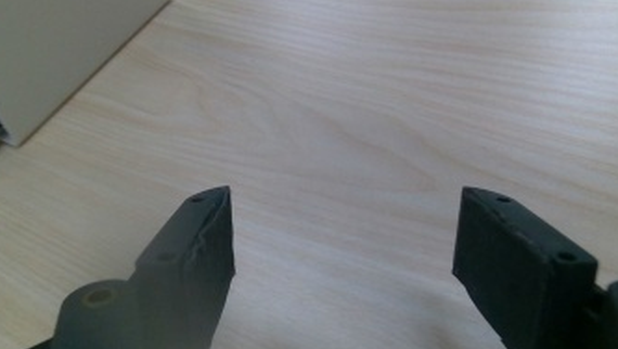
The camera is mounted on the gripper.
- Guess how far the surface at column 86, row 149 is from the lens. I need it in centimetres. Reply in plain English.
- Looking through the camera, the surface at column 86, row 149 is about 18.3 cm away.
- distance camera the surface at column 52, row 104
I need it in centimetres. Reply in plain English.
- The surface at column 52, row 104 lies at roughly 19.8 cm from the camera.
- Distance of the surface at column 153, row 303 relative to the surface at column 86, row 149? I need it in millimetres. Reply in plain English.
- The distance from the surface at column 86, row 149 to the surface at column 153, row 303 is 144 mm.
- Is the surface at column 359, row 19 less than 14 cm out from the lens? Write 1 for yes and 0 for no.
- 0
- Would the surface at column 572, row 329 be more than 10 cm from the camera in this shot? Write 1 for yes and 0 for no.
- 0
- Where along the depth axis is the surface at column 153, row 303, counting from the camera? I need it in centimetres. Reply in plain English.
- Relative to the camera, the surface at column 153, row 303 sits at a depth of 6.6 cm.
